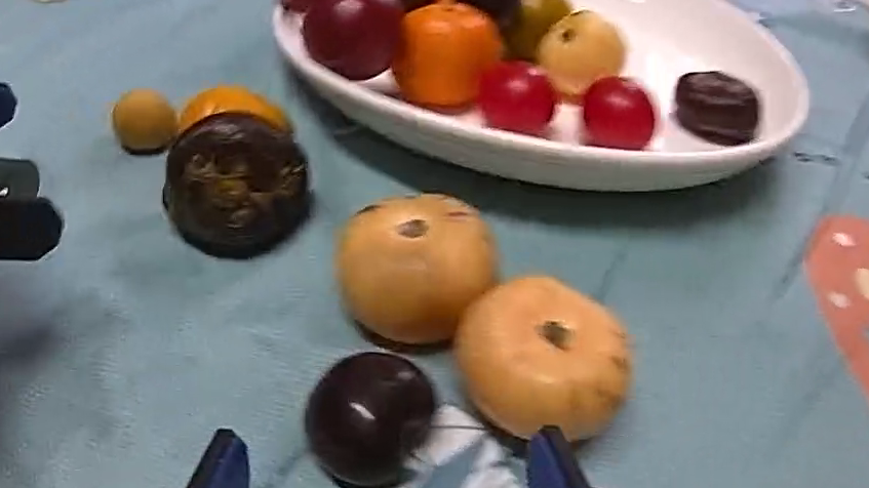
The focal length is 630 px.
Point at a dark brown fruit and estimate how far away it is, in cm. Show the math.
Position in the image: (235, 174)
Edge pixels: (165, 185), (309, 185)
Apparent size = 309 - 165 = 144 px
Real size ~ 4.6 cm
Depth = focal length * real size / apparent size = 630 * 4.6 / 144 = 20.1 cm
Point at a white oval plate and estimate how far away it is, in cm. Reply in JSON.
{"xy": [674, 26], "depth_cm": 31.6}
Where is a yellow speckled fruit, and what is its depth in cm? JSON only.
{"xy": [144, 119], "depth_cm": 23.1}
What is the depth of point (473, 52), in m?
0.235
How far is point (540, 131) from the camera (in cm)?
22.7
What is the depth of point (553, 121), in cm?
25.1
